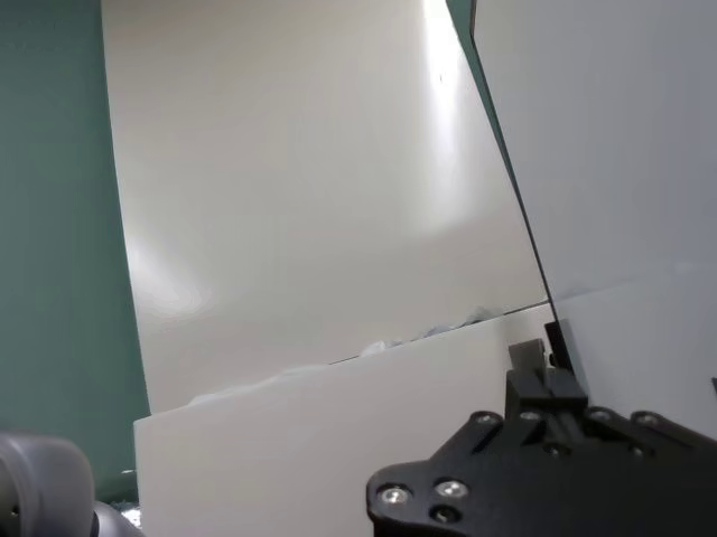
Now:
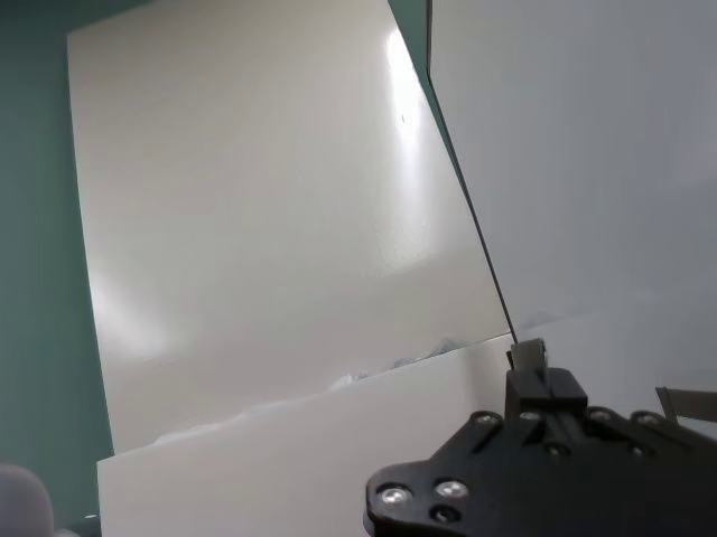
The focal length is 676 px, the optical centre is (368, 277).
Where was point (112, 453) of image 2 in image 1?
[149, 413]
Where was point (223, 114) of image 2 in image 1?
[257, 73]
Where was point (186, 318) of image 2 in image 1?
[220, 280]
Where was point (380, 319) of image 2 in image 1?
[413, 285]
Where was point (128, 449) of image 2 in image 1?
[164, 409]
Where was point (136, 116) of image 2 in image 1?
[169, 75]
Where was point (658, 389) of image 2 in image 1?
[712, 377]
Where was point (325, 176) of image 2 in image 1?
[359, 137]
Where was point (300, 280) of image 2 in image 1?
[333, 244]
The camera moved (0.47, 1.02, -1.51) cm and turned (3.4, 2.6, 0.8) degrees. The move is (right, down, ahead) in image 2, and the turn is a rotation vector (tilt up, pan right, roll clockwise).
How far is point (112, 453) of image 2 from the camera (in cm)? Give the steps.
Same point in image 1: (149, 413)
Lens distortion: small
With the camera's turn undone = (149, 413) rotated by (-3.4, -2.6, -0.8) degrees = (113, 461)
Shift in y = 461 - 453 = 8 px, too small to triangulate
Depth: about 131.3 cm
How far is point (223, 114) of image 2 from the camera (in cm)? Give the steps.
Same point in image 1: (257, 73)
Lens distortion: small
With the camera's turn undone = (257, 73) rotated by (-3.4, -2.6, -0.8) degrees = (225, 116)
Shift in x = 225 - 223 = 2 px, too small to triangulate
Depth: about 149.7 cm
